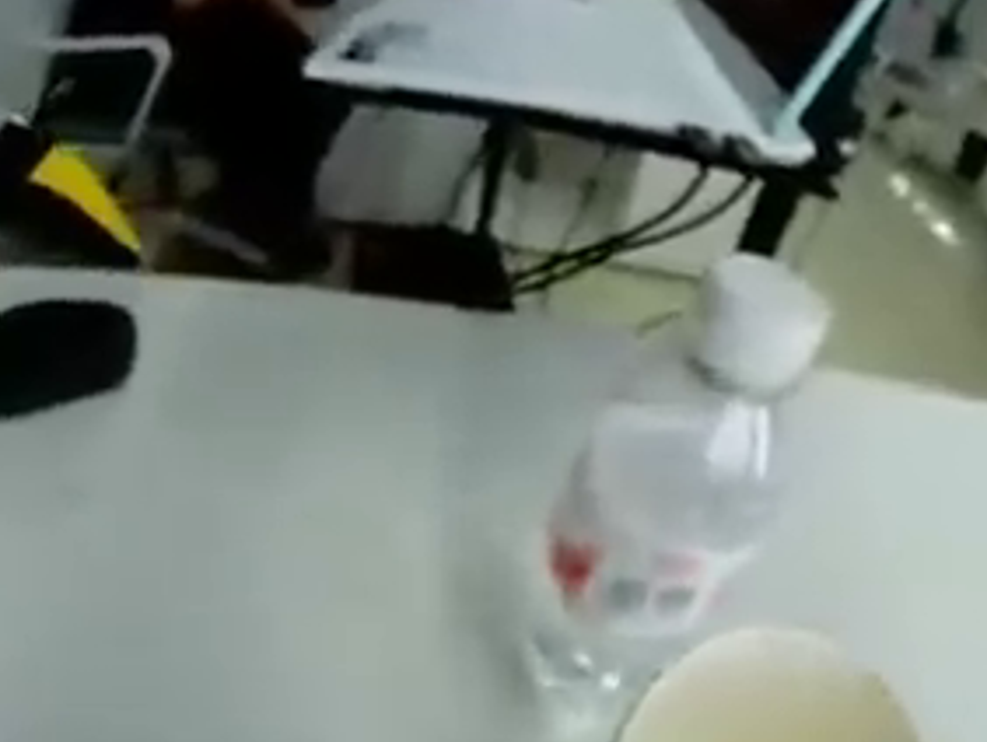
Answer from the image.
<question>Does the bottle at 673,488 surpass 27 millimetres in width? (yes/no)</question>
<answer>Yes.</answer>
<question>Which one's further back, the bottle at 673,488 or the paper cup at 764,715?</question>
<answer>The bottle.</answer>
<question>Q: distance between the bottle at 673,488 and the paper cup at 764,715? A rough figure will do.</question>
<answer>7 centimetres.</answer>
